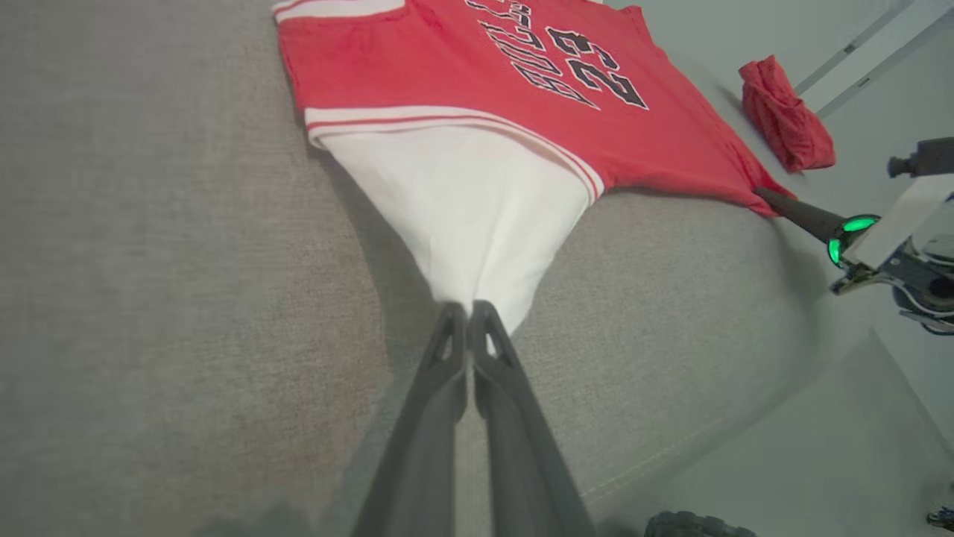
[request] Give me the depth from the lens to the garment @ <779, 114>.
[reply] Roughly 42.3 centimetres.
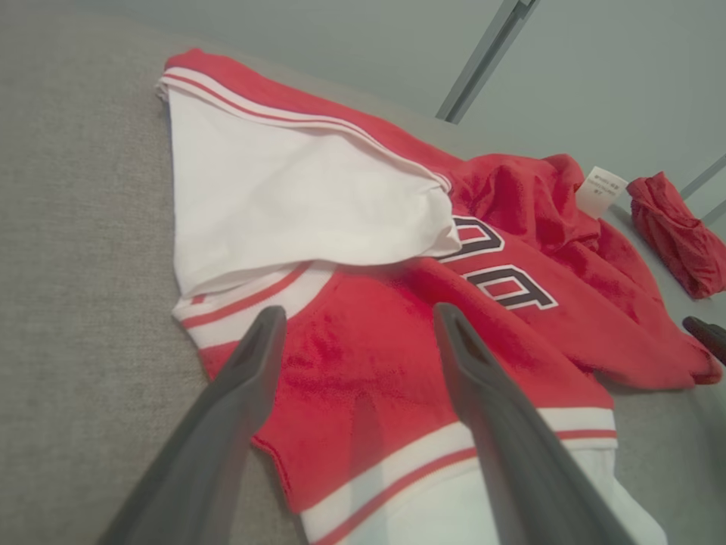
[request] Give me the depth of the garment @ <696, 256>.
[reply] Roughly 37.4 centimetres.
